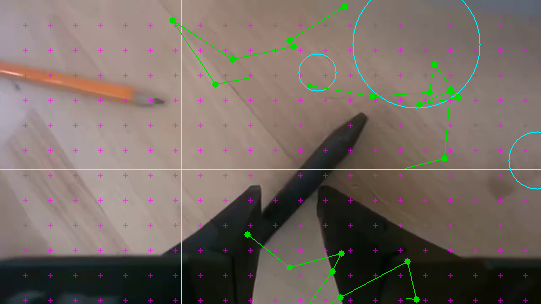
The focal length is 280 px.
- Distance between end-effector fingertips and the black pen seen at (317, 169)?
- approximately 1.9 centimetres
